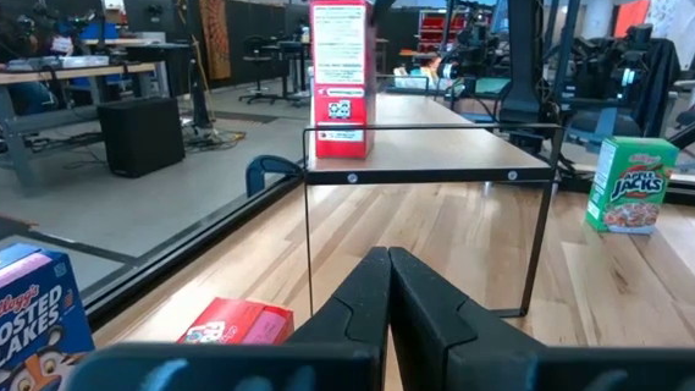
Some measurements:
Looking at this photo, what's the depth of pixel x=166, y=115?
11.6ft
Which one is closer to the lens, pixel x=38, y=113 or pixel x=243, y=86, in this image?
pixel x=38, y=113
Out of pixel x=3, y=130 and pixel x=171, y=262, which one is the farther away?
pixel x=3, y=130
